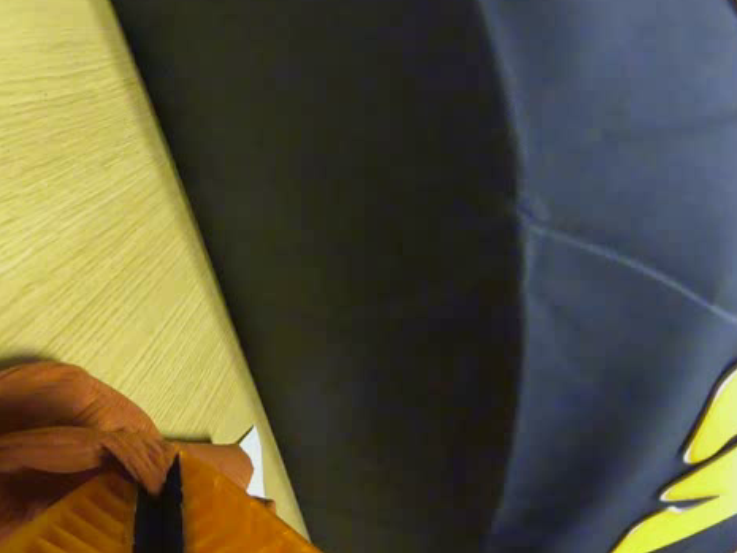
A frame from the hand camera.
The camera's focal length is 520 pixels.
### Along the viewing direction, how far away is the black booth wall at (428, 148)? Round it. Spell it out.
Twenty-two centimetres

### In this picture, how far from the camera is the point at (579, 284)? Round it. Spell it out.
Twenty-five centimetres

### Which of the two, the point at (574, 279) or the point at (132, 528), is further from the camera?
The point at (574, 279)

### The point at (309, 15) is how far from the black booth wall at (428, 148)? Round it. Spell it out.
Eight centimetres

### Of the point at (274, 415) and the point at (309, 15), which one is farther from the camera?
The point at (274, 415)

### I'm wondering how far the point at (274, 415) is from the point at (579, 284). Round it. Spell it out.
Twenty-five centimetres

